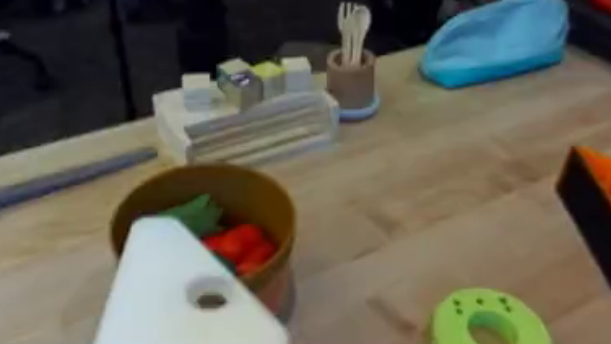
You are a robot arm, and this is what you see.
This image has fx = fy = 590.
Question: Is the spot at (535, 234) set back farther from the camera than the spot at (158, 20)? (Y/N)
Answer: N.

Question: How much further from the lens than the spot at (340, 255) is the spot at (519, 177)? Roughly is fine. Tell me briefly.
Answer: Just about 4 inches.

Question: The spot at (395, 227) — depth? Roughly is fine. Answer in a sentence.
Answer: It's 23 inches away.

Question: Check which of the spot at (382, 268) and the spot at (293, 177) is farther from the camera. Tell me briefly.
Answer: Farther: the spot at (293, 177)

